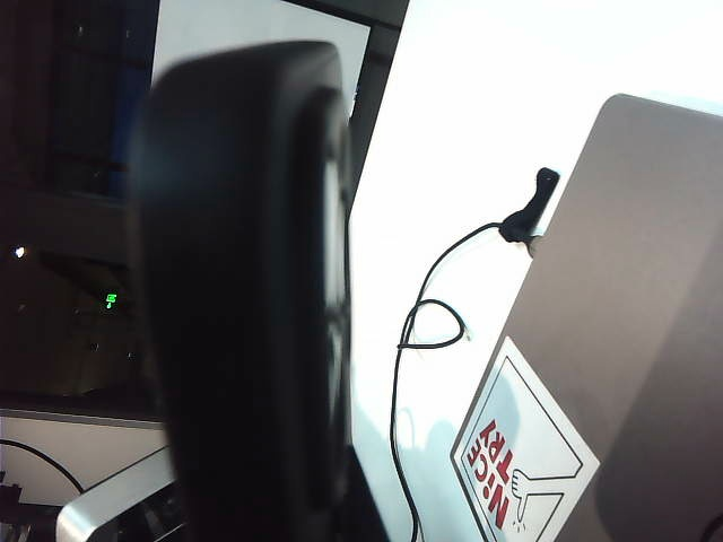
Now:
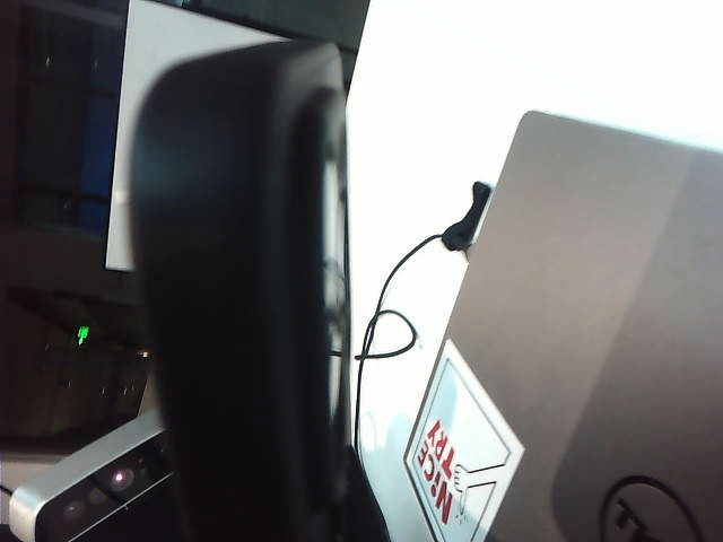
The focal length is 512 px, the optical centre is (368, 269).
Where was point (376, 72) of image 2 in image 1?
[425, 49]
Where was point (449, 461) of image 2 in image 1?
[505, 464]
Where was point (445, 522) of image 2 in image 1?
[500, 527]
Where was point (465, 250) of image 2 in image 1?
[528, 243]
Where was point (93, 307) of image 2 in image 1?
[120, 274]
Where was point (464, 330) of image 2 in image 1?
[528, 329]
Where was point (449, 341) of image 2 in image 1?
[507, 338]
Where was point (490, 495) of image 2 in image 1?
[556, 506]
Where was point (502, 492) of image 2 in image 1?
[570, 506]
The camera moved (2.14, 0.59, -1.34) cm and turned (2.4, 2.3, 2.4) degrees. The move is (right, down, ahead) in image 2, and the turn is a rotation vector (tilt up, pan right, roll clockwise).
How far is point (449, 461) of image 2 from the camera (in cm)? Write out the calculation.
In image 1: (505, 464)
Lens distortion: small
Corrected for the turn = (505, 464) rotated by (-2.4, -2.3, -2.4) degrees = (494, 481)
Disparity in x = 494 - 449 = 45 px
Pixels from centre = 494 - 368 = 126 px
Depth = (focal length * move right - pixels from centre * move ahead) / disparity = (512 * 2.14 - 126 * (-1.34)) / 45 = (1095.68 - (-168.84)) / 45 = 1264.52 / 45 = 28.1 cm
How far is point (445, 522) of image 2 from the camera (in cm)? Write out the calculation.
In image 1: (500, 527)
Lens distortion: small
Corrected for the turn = (500, 527) rotated by (-2.4, -2.3, -2.4) degrees = (492, 546)
Disparity in x = 492 - 445 = 47 px
Pixels from centre = 492 - 368 = 124 px
Depth = (focal length * move right - pixels from centre * move ahead) / disparity = (512 * 2.14 - 124 * (-1.34)) / 47 = (1095.68 - (-166.16)) / 47 = 1261.84 / 47 = 26.8 cm
